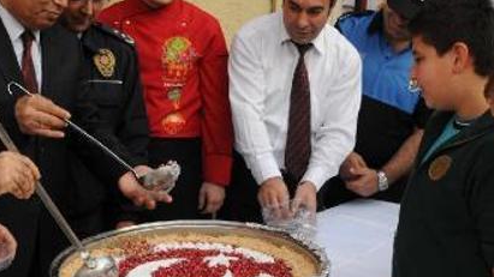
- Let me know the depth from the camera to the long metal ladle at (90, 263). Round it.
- ~7 ft
